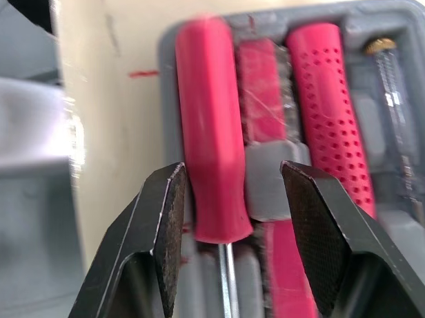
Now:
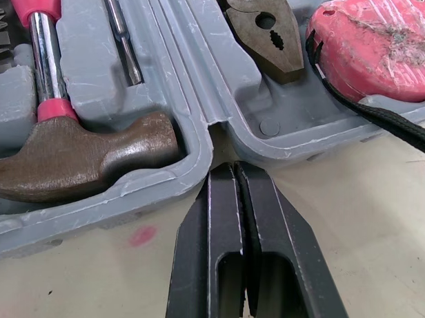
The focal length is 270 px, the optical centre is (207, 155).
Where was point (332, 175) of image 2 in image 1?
out of view
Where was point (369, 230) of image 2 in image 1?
out of view
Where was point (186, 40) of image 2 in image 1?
out of view
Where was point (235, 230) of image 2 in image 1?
on the gripper
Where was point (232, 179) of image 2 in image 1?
on the gripper
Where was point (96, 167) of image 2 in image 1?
out of view
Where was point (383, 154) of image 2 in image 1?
out of view
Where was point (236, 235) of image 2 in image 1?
on the gripper
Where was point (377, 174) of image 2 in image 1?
out of view
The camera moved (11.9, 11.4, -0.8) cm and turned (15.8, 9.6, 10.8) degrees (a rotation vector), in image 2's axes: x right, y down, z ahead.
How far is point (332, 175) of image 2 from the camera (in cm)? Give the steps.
Match in image 1: out of view, so can't triangulate
Depth ≈ 10.7 cm
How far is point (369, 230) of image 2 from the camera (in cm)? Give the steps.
Match in image 1: out of view, so can't triangulate
Depth ≈ 10.1 cm
